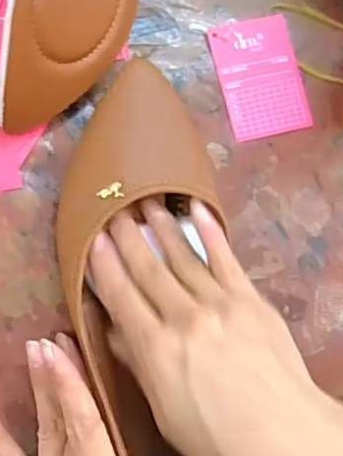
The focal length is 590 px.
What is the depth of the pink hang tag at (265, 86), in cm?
37.2
